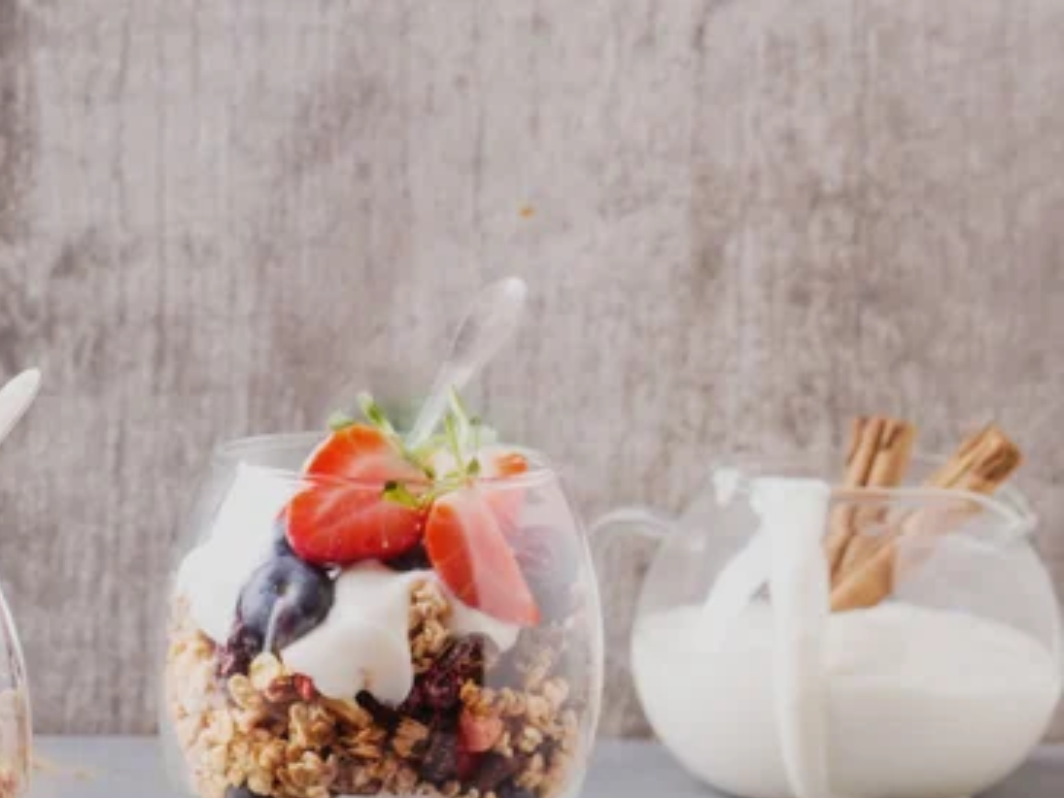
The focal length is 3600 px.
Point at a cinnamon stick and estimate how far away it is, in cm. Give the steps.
Location: (931, 519)
Opposite edges: (840, 610), (1007, 435)
Apparent size = √((1007 − 840)² + (610 − 435)²) = 242 px
Real size ≈ 5.1 cm
Depth = focal length × real size ÷ apparent size = 3600 × 5.1 ÷ 242 = 75.9 cm
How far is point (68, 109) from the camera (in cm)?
80.8
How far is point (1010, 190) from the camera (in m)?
0.818
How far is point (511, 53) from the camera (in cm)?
80.9
